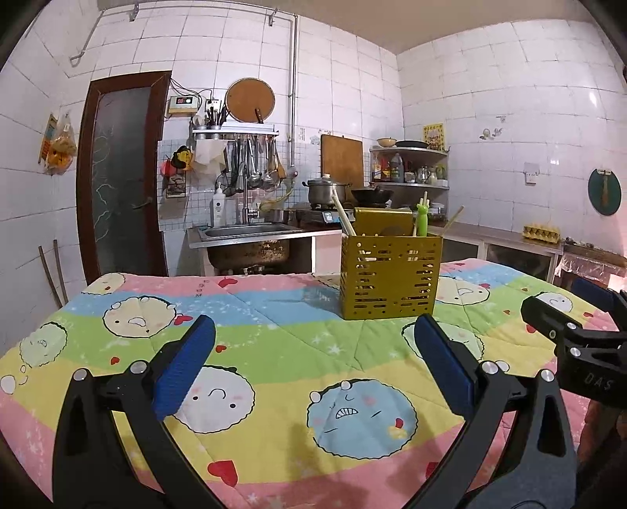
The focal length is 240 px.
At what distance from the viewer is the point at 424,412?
16.4 centimetres

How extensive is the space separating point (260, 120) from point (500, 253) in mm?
1875

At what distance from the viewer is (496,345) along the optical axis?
23.7cm

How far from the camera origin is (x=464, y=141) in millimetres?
1700

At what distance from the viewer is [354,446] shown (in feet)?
0.457

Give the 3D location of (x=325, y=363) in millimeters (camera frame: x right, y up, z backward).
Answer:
(14, -128, -250)

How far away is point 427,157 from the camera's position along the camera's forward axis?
196.6cm

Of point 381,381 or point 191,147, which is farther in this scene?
point 191,147

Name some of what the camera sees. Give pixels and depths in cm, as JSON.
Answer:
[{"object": "green utensil", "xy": [422, 223], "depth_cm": 38.9}, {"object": "mustard-yellow utensil holder", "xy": [391, 277], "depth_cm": 34.3}]

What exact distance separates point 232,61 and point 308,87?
64.9 cm

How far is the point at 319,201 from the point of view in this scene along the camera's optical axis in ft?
4.887

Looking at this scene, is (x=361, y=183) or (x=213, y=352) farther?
(x=361, y=183)

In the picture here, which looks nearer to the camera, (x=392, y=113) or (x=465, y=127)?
(x=465, y=127)

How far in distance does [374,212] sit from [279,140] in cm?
146.9

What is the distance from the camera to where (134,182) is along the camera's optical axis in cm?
119.6

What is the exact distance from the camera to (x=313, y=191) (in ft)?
4.901

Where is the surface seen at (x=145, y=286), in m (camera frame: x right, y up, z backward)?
(-0.353, -0.079, -0.417)

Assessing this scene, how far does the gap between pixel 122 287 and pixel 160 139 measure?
1267 millimetres
